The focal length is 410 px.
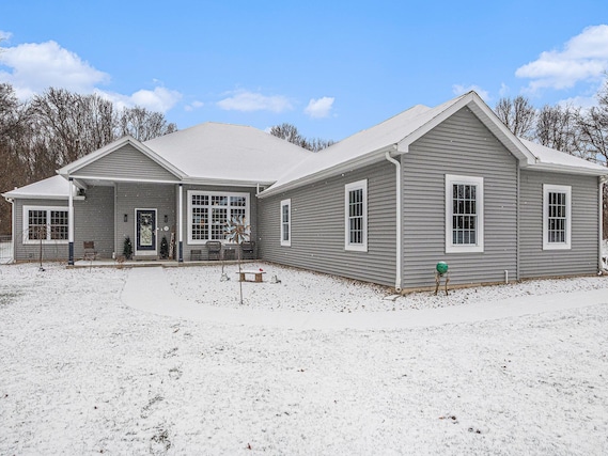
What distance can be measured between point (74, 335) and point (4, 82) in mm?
30186

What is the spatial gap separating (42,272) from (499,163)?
14.2m

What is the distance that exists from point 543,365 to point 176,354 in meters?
4.08

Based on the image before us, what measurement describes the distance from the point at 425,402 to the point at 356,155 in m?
7.83

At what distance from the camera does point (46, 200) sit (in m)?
17.8

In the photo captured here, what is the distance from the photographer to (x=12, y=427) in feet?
9.96

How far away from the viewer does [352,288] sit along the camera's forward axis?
9.53 metres

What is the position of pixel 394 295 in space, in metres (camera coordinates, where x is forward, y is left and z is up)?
(8.53, -1.93, -1.42)

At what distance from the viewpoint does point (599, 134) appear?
95.0 feet

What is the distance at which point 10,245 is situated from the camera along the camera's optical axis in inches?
1089

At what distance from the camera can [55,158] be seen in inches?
1235

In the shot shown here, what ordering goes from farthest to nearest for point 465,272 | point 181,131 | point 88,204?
1. point 181,131
2. point 88,204
3. point 465,272

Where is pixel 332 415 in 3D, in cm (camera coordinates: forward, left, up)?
(315, -23, -146)

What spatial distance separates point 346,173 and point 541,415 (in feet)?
27.3

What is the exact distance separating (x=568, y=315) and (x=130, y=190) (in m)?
16.0

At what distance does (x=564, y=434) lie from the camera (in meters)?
2.81

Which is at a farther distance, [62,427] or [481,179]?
[481,179]

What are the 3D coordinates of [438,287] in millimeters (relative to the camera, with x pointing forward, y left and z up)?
(8996, -3014, -1337)

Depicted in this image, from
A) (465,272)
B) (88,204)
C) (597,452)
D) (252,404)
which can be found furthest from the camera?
(88,204)

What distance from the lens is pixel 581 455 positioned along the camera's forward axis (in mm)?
2541

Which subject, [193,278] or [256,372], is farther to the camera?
[193,278]

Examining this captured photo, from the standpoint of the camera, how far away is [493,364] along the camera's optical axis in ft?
14.1

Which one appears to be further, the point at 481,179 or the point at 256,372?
the point at 481,179
